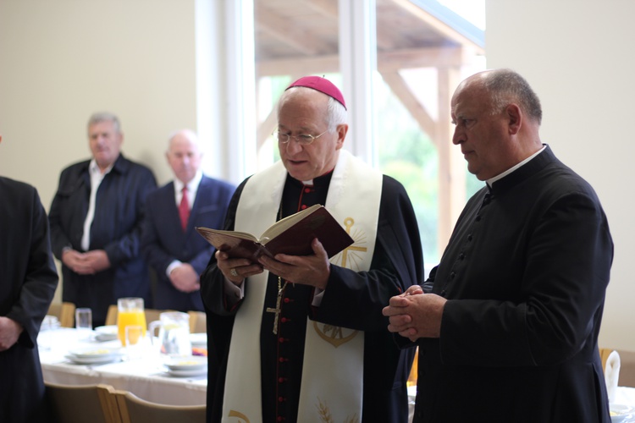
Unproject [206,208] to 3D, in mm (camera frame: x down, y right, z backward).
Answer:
(-22, -833, -5895)

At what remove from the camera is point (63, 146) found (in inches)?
289

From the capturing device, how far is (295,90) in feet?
8.92

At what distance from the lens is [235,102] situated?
6.62 m

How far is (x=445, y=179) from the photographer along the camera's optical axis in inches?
225

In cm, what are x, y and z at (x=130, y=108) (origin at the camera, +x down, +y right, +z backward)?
(-89, -162, -682)

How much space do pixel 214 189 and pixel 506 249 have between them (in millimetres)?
4101

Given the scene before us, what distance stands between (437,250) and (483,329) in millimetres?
3829

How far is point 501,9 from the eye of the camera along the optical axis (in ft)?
15.6

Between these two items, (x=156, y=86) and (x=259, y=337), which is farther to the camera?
(x=156, y=86)

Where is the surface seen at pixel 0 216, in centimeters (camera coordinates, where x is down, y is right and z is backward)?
(2, -130, -323)

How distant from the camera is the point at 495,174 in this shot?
2184mm

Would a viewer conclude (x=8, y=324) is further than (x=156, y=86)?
No

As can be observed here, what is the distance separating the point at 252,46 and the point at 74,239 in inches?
85.8

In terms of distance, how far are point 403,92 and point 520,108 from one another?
3.79 metres

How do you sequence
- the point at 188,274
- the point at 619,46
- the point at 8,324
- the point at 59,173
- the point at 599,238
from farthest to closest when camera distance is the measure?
the point at 59,173
the point at 188,274
the point at 619,46
the point at 8,324
the point at 599,238

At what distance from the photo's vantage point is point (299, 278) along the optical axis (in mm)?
2412

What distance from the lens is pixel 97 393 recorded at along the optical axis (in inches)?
122

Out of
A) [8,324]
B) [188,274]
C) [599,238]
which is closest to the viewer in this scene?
[599,238]

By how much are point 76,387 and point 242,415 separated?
32.2 inches

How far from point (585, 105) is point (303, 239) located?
2.75 metres

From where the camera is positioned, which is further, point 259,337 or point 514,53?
point 514,53

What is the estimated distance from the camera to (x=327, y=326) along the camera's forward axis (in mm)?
2688
